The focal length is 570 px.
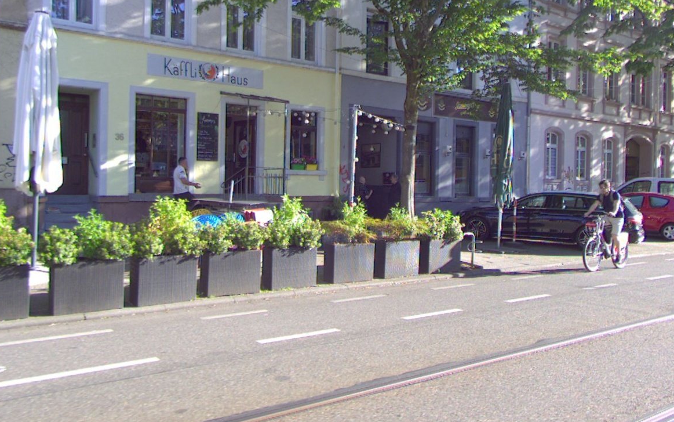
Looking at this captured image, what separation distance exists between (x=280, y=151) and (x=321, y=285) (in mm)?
6609

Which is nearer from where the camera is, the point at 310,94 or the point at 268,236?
the point at 268,236

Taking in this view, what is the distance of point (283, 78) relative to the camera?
16.2m

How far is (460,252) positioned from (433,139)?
792cm

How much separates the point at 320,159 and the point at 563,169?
13.0 metres

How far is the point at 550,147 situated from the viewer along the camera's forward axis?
2496cm

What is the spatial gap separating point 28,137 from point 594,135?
81.0ft

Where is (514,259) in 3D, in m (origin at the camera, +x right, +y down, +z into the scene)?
(3.72, 0.97, 12.28)

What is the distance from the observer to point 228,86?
1509 centimetres

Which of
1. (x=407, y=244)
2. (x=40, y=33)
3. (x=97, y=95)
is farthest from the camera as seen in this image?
(x=97, y=95)

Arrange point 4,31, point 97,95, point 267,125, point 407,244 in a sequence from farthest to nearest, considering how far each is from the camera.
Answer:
point 267,125
point 97,95
point 4,31
point 407,244

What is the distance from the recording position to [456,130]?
21014 mm

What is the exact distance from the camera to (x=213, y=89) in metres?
14.8

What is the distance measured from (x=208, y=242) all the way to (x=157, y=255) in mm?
753

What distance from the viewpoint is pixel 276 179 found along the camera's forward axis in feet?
53.1

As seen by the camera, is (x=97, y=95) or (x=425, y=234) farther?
(x=97, y=95)

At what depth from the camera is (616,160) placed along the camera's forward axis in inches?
1095

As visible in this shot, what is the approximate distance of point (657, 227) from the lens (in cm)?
1907

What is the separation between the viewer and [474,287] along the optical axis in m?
8.92

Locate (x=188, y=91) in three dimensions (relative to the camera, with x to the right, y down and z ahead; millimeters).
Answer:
(-3841, -2955, 14360)

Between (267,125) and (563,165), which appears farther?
(563,165)

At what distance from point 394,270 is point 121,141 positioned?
7.48 meters

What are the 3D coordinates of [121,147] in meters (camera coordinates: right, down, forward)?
(-5.21, -1.46, 13.42)
